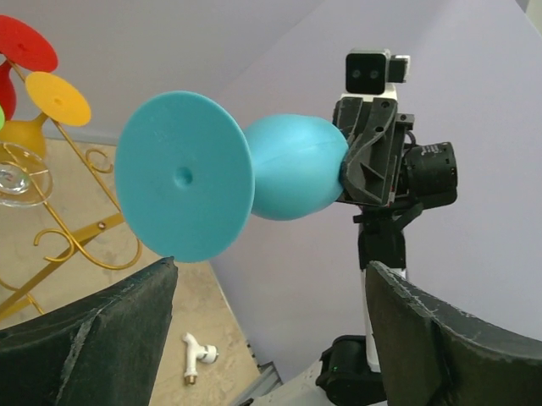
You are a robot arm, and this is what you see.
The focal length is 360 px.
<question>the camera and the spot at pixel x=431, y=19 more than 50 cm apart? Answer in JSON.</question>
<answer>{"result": true}</answer>
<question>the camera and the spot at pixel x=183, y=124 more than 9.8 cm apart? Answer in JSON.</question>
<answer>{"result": true}</answer>
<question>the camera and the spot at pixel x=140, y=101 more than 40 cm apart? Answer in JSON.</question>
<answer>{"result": true}</answer>
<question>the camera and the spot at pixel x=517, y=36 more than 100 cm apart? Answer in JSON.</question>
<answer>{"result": false}</answer>
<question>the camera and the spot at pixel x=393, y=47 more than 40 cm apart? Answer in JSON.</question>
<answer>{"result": true}</answer>
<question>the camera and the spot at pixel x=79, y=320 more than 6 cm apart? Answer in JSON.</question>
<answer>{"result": true}</answer>
